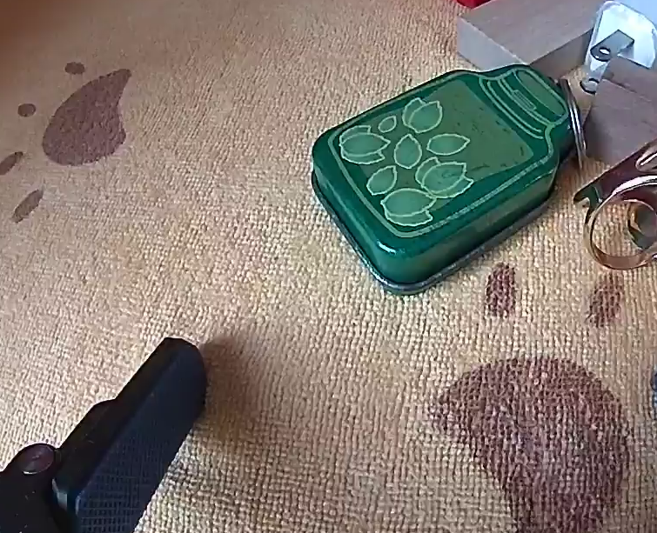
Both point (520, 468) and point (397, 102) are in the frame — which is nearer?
point (520, 468)

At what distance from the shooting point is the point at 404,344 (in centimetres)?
11.5

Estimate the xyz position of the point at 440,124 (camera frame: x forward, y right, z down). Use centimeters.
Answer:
(11.9, 2.6, -3.3)

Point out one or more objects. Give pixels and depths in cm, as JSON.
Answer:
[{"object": "counter", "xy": [169, 138], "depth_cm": 15.5}]

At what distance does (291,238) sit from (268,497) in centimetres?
6.2

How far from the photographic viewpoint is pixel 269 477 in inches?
4.16

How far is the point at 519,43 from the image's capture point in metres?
0.137

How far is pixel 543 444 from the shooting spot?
0.327 ft

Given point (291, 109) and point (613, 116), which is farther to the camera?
point (291, 109)

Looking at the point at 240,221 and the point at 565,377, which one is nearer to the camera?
the point at 565,377

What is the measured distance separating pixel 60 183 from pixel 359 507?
12.7cm

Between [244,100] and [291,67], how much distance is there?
1.9cm

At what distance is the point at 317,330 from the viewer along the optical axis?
120 mm

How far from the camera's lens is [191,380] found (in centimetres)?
11.1

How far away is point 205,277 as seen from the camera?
0.131 metres

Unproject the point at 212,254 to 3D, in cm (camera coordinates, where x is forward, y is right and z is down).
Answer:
(13.3, -2.9, -0.3)

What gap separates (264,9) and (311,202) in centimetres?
9.3

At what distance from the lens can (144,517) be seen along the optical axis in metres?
0.104
